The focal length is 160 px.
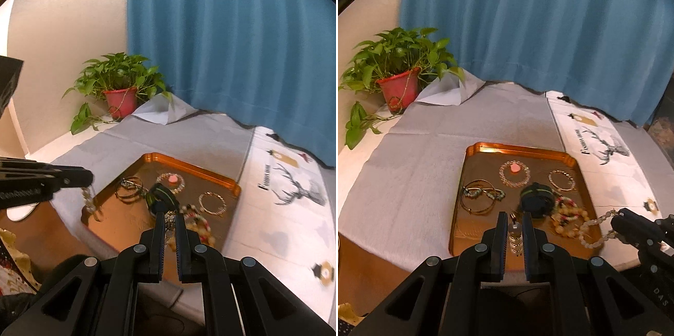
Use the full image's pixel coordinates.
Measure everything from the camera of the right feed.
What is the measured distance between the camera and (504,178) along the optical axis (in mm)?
310

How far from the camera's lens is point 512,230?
0.407 feet

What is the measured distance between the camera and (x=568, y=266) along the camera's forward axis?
0.201 feet

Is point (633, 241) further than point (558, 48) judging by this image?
No

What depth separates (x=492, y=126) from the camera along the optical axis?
0.426m

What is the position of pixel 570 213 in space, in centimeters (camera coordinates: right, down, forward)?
(11.6, 8.3, 26.3)

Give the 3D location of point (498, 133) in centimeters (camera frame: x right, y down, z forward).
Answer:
(-1.9, -8.8, 40.5)

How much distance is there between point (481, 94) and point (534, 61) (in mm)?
256

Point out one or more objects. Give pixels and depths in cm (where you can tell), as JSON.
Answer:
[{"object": "gold chain bracelet", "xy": [561, 181]}, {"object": "dark bangle", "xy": [537, 199]}, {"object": "pale bead bracelet", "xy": [592, 231]}, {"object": "copper tray", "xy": [516, 149], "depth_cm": 36.0}, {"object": "short pale bead strand", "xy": [515, 237]}, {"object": "potted plant", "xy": [397, 83], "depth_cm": 34.5}]

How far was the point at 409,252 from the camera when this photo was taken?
18.9 cm

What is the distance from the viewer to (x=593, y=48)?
16.63 inches

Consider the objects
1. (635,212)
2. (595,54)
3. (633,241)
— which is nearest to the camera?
(633,241)

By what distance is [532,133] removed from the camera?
0.428 m

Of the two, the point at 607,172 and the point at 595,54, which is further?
the point at 595,54

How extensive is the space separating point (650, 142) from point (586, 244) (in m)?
0.778

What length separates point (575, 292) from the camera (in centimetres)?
4.5

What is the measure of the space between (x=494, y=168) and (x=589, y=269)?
0.914 feet

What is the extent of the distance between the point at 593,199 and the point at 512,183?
0.588 feet
